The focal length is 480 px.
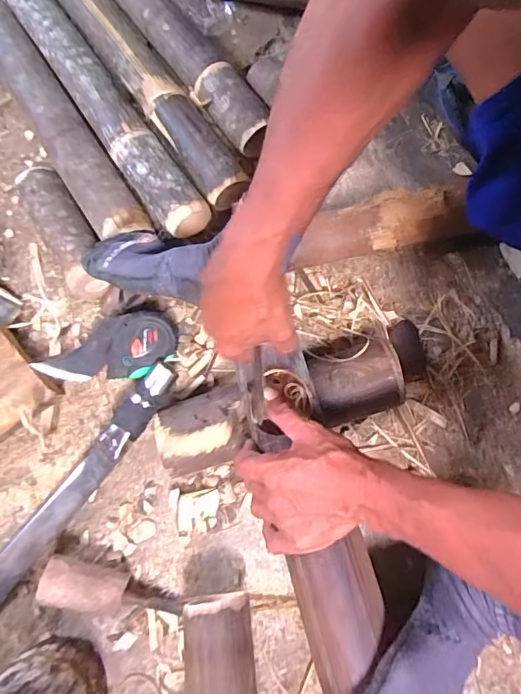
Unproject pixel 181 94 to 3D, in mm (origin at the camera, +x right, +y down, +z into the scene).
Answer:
(-110, -357, 640)

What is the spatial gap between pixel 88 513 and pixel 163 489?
0.084 meters

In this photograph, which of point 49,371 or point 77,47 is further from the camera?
point 77,47

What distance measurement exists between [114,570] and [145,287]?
0.297 m

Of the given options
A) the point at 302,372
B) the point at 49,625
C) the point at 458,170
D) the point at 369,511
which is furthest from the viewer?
the point at 458,170

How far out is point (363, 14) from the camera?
250 millimetres

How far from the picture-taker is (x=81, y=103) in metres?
0.657

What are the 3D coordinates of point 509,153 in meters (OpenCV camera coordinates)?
(0.229, -0.178, 0.398)

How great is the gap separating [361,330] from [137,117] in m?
0.427

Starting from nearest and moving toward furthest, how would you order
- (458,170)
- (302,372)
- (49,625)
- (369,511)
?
1. (369,511)
2. (302,372)
3. (49,625)
4. (458,170)

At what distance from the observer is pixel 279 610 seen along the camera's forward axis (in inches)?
21.97

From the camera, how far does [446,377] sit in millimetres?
591

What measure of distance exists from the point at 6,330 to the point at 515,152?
583 mm

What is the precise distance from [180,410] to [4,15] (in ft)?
2.137

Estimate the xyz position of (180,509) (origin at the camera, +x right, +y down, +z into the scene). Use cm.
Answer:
(-8.5, 17.2, 58.3)

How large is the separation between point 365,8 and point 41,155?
2.005 feet

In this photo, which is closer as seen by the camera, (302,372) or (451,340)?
(302,372)

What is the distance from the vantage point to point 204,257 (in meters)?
0.524

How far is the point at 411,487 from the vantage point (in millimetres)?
392

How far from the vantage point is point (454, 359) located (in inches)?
23.17

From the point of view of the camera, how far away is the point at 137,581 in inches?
22.53

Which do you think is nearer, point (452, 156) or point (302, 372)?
point (302, 372)

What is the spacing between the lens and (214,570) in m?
0.575
